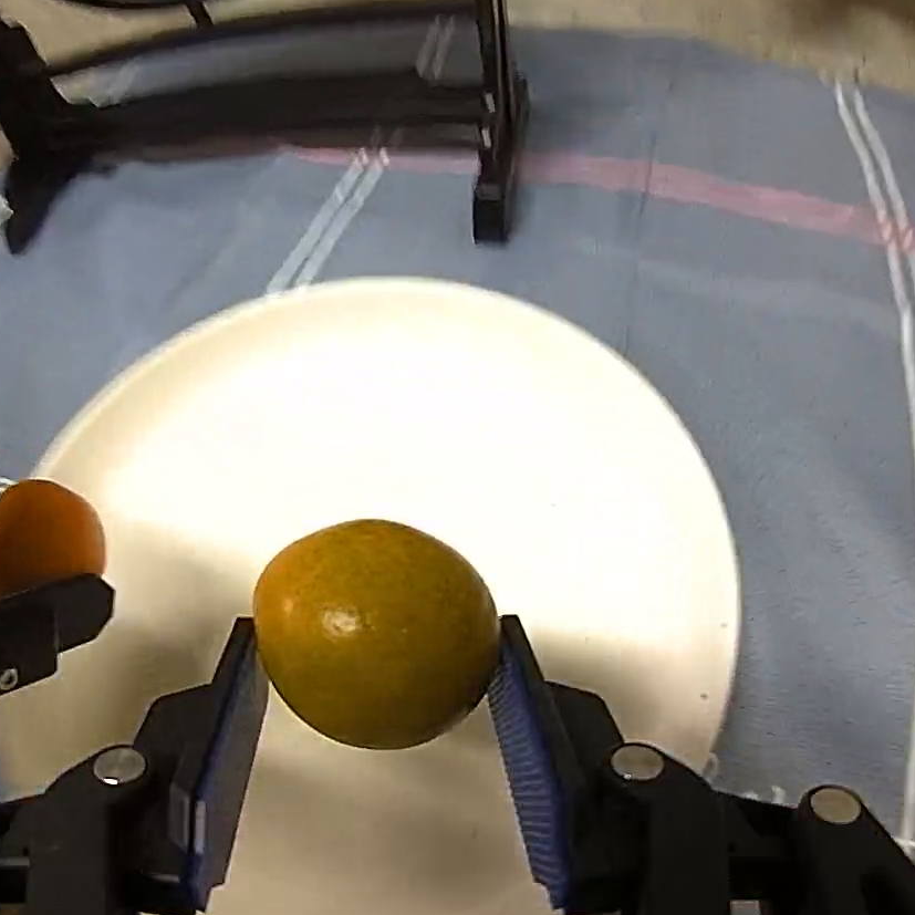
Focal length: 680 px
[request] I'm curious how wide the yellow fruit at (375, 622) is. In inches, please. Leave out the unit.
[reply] 1.5
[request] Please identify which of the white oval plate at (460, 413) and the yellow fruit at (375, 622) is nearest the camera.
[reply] yellow fruit
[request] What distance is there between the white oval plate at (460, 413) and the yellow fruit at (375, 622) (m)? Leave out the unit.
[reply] 0.166
